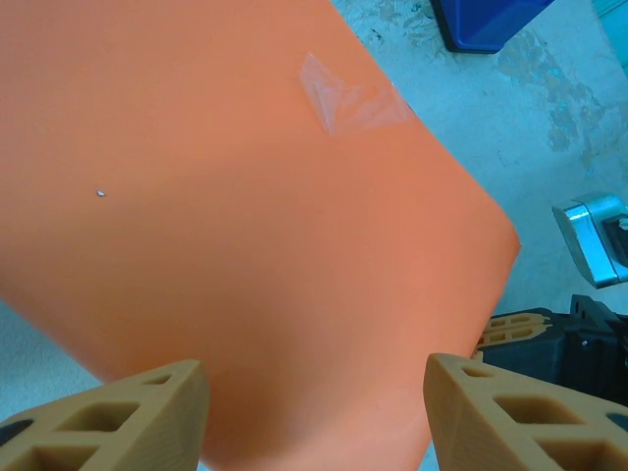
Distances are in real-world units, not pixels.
distance from the spot at pixel (239, 435) to the spot at pixel (160, 226) is roughly 60 mm
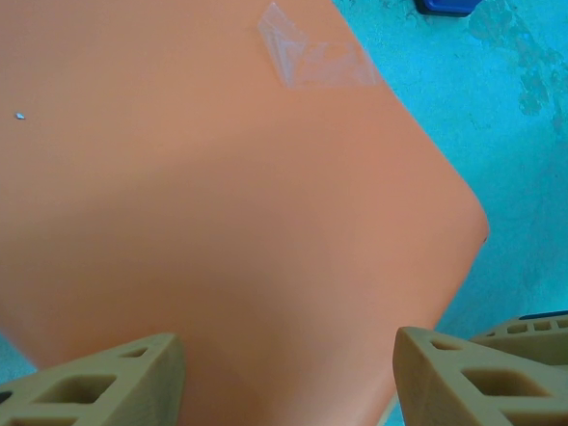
distance from the spot at pixel (488, 317) to the spot at pixel (94, 246) is roughly 265 mm
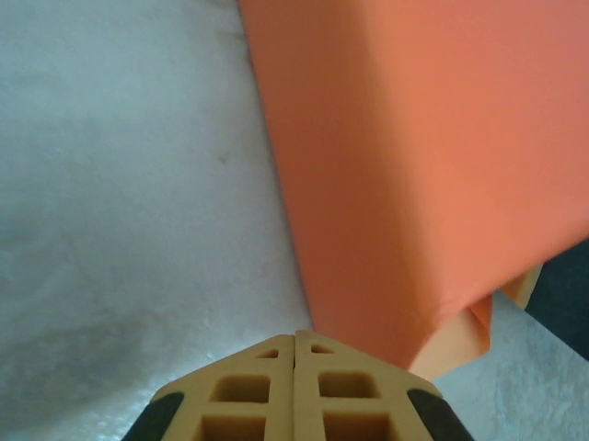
distance from the spot at pixel (309, 89) to the spot at pixel (444, 109) is roughly 42 mm
